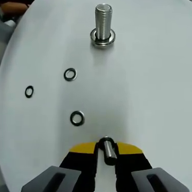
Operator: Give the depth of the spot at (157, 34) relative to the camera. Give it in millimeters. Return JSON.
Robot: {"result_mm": 153}
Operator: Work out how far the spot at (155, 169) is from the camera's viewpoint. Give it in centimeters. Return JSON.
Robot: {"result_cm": 5.1}
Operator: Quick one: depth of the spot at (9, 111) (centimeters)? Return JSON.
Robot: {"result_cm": 14.1}
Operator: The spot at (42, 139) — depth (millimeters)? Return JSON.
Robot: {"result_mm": 130}
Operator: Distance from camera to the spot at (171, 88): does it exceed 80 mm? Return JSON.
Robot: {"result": true}
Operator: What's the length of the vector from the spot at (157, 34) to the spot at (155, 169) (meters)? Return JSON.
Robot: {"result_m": 0.203}
